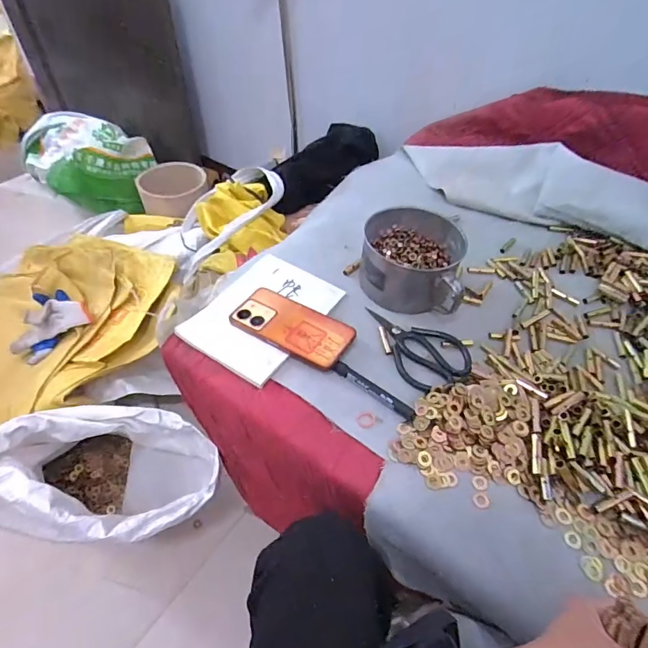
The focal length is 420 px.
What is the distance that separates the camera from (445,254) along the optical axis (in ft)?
2.10

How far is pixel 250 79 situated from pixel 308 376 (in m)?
1.11

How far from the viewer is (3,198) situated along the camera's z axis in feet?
5.11

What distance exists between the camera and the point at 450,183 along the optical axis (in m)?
0.81

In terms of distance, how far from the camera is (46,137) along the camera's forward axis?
137.6 centimetres

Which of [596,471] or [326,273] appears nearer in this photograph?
[596,471]

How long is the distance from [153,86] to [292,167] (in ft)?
1.92

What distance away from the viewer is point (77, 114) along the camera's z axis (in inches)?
51.88

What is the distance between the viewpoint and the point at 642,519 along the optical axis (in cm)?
43.7

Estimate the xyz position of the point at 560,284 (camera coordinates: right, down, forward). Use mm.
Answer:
(371, -61, 662)

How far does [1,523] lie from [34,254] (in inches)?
26.45

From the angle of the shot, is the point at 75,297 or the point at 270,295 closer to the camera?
the point at 270,295

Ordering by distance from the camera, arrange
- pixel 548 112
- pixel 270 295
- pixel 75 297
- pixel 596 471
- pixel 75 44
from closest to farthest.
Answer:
pixel 596 471 < pixel 270 295 < pixel 548 112 < pixel 75 297 < pixel 75 44

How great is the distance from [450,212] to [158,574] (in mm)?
842

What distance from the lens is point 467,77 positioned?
0.95 metres

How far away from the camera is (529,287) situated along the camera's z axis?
0.65 meters

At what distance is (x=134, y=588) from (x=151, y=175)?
110.4 cm

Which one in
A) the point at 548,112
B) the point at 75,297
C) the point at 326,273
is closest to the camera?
the point at 326,273

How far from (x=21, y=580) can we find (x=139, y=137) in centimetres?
123.8

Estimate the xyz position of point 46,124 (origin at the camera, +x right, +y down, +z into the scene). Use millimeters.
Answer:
(-892, -642, 1363)

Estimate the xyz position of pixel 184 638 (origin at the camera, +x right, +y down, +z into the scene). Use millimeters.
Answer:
(-237, 535, 720)

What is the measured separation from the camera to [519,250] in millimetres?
693

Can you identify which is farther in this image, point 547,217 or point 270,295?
point 547,217
